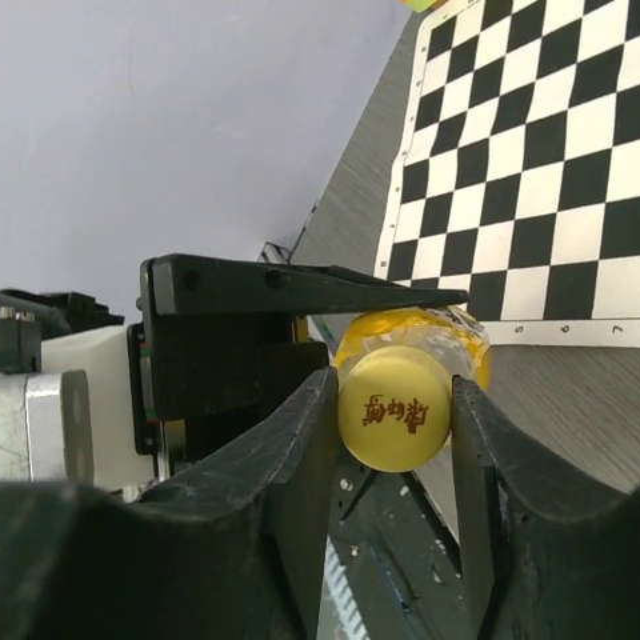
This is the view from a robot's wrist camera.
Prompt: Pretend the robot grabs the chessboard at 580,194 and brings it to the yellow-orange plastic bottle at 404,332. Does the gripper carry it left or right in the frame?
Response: left

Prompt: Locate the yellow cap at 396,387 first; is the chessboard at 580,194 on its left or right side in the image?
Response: right

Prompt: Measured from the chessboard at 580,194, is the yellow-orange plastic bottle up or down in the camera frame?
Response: down

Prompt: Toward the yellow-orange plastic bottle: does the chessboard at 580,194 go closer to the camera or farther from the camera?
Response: closer

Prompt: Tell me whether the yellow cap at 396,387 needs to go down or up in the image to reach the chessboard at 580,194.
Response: up

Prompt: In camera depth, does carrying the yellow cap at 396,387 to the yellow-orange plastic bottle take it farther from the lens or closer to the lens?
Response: farther

